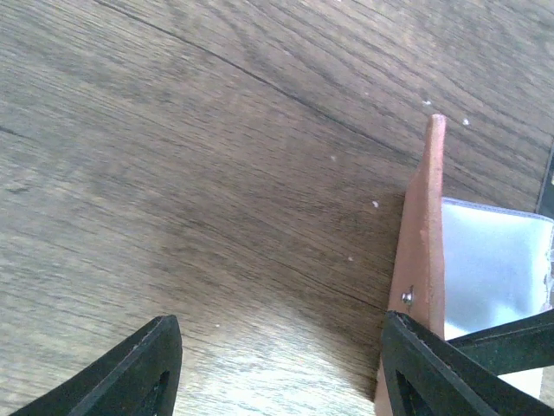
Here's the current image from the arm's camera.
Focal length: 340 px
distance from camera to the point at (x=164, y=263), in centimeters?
13.8
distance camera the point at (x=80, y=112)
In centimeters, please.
13.5
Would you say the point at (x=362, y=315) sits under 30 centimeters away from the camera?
yep
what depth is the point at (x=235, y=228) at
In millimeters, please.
147
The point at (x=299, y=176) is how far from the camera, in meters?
0.156
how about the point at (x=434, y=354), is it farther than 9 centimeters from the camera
nope
